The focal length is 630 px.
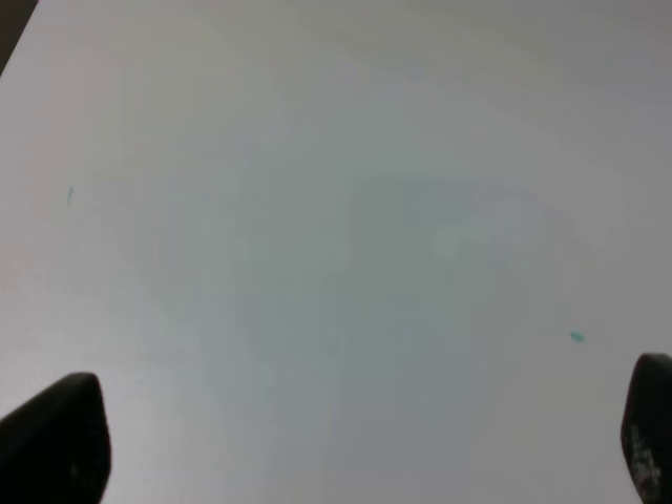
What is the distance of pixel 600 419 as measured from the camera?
0.356 m

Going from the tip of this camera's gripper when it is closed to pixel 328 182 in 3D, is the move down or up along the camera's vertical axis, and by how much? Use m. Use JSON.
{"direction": "up", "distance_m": 0.079}

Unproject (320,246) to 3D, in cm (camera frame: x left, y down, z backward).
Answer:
(1.2, -0.6, -39.7)

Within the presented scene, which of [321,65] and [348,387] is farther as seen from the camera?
[321,65]

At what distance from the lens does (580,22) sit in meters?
0.555

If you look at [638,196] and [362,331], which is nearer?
[362,331]

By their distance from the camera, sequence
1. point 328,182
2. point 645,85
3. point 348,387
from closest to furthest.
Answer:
point 348,387, point 328,182, point 645,85

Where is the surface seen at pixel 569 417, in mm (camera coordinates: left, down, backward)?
(-126, 89, -354)

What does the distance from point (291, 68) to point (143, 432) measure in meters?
0.281

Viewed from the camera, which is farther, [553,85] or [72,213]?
[553,85]

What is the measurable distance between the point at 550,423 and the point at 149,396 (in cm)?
21.5

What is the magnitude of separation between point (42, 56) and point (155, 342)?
0.238 metres

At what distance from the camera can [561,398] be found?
36.0cm

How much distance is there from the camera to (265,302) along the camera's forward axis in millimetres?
372

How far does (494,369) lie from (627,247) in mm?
137

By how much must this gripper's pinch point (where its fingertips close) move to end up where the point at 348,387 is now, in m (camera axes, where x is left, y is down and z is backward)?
(-0.001, 0.042, -0.225)

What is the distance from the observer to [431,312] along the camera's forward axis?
1.252ft

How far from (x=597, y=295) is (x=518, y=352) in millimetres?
71

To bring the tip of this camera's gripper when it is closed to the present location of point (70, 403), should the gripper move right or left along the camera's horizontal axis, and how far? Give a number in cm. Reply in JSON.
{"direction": "left", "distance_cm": 4.9}

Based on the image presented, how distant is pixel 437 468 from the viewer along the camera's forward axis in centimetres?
32.8

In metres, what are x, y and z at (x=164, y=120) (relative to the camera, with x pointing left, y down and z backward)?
(0.119, -0.091, -0.433)

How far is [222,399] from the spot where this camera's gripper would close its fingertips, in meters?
0.228

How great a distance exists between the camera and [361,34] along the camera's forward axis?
51.0 cm

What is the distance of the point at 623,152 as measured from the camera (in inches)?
18.52

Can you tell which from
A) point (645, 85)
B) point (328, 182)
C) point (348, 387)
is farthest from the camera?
point (645, 85)

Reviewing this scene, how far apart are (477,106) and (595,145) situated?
0.091 meters

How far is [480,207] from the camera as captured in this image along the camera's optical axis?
42.8 cm
